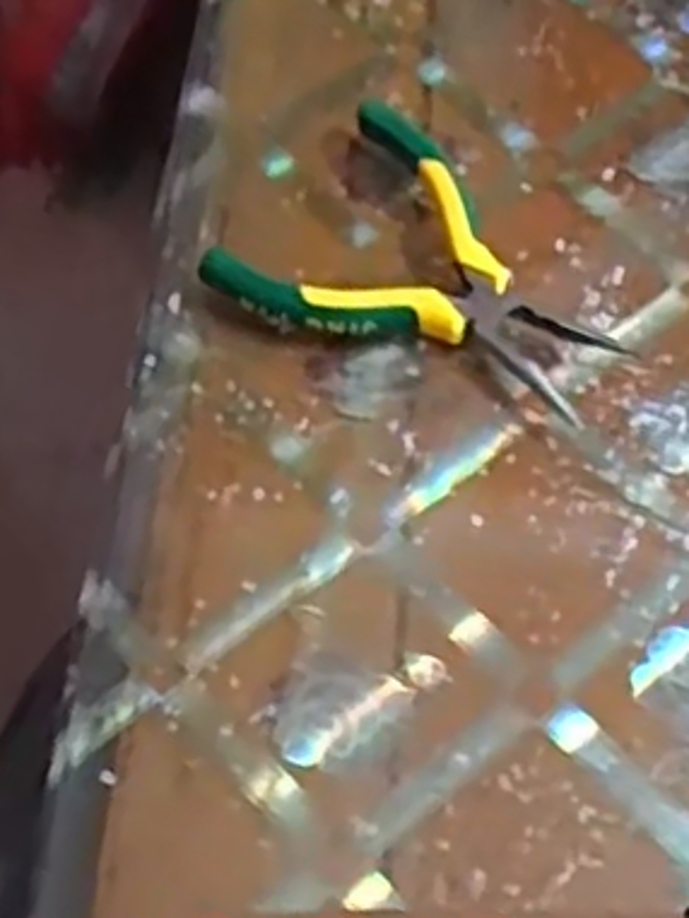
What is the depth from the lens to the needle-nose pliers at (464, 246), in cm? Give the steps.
Edge pixels: (373, 100), (621, 353)
True span across the view ~ 13.3 cm
Apparent span = sqrt((621 - 373)**2 + (353 - 100)**2) = 354 px
Focal length ~ 1370 px
Distance = focal length * true span / apparent span = 1370 * 13.3 / 354 = 51.5 cm
